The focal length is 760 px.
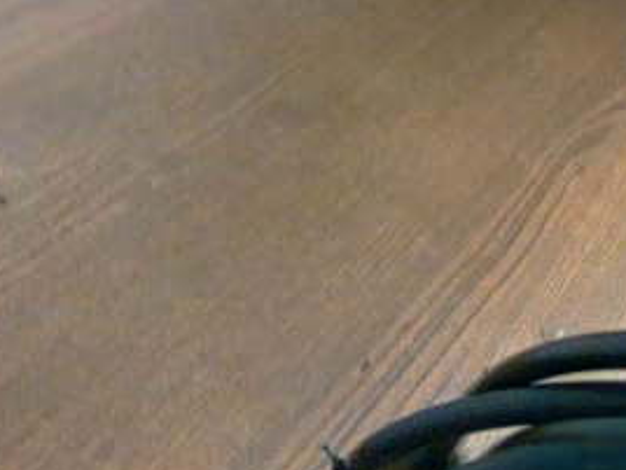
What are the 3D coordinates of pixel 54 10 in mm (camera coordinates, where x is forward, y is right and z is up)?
(463, -148, 129)

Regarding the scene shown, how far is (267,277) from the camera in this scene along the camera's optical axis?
36.1cm

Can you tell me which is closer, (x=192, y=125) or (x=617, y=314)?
(x=617, y=314)

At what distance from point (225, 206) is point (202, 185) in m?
0.02

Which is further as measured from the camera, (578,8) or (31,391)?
(578,8)

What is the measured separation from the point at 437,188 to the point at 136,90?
6.84 inches

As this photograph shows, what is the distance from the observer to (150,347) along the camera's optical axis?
32.6cm

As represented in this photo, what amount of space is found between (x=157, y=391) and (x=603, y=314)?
22.9 cm

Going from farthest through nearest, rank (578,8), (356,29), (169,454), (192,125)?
(578,8)
(356,29)
(192,125)
(169,454)

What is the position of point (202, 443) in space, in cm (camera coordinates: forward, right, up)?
(30.1, -4.3, -8.2)

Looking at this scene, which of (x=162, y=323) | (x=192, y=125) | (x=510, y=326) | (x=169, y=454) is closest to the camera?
(x=169, y=454)

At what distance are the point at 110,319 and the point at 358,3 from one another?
307 mm

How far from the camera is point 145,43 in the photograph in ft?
1.51

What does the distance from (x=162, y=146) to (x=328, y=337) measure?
140 millimetres

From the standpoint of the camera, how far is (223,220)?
14.96 inches

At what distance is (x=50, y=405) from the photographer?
0.988 ft

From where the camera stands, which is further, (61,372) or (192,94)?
(192,94)

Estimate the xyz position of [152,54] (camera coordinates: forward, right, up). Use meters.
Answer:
(0.453, -0.090, 0.103)

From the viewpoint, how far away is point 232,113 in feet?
1.43

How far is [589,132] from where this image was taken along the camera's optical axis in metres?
0.49

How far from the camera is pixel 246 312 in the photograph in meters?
0.35

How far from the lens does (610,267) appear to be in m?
0.41

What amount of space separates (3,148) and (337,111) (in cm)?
17.9
